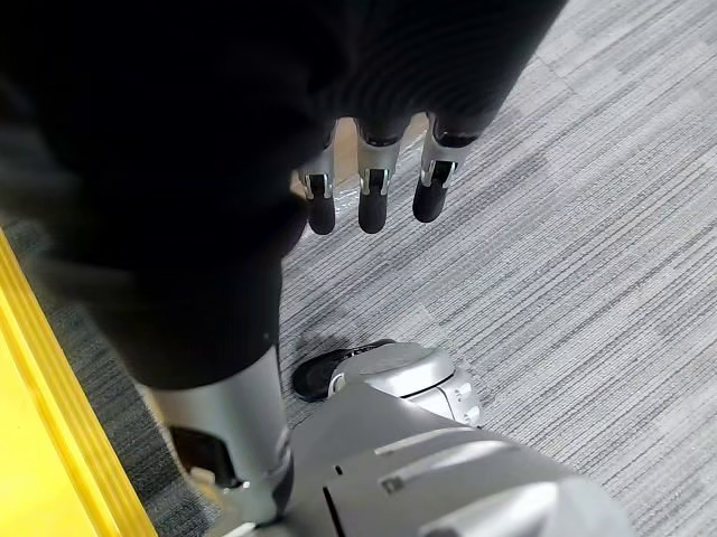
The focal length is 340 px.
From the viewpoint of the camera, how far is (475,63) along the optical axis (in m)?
0.061

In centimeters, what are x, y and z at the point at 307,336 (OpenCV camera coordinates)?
(-6.8, 8.8, 54.7)

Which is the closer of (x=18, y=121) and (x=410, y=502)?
(x=18, y=121)

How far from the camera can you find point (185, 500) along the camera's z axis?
501mm

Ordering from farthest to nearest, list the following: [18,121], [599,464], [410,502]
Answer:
[599,464]
[410,502]
[18,121]

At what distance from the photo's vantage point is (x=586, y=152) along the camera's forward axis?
1.967 feet

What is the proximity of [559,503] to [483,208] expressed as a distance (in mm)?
547

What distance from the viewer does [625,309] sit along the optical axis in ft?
1.800

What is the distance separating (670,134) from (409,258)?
1.736ft

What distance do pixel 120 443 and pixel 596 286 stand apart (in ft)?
2.616

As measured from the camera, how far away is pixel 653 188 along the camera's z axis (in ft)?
1.908

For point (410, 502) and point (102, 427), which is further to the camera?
point (102, 427)

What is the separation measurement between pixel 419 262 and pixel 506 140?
0.282 meters

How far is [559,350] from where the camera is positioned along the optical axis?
540 millimetres

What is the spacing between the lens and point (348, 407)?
21.2cm

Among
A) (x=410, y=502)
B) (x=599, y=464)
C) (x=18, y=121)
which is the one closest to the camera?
(x=18, y=121)

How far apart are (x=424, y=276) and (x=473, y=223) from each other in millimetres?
130

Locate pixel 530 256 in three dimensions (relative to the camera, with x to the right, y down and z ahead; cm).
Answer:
(30.3, -4.3, 56.8)

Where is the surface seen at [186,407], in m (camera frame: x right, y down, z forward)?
(-0.029, 0.022, 0.060)

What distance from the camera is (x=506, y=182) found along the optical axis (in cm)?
59.5

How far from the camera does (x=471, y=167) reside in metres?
0.604

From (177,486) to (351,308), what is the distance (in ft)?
1.225

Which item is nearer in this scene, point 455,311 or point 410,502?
point 410,502
